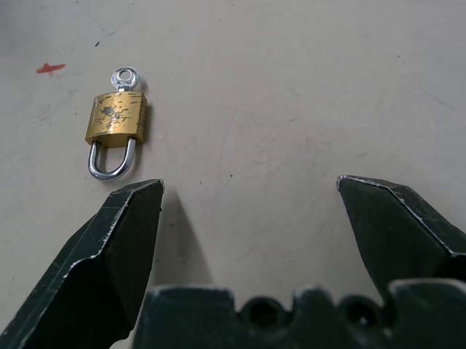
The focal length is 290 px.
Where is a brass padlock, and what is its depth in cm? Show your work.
Location: (115, 126)
Endpoints: (90, 117), (143, 129)
Apparent span = √((143 − 90)² + (129 − 117)²) = 54 px
Real span ≈ 2.4 cm
Depth = focal length × real span / apparent span = 290 × 2.4 / 54 = 12.9 cm
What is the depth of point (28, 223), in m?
0.115
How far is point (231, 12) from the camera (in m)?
0.167
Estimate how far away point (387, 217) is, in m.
0.073
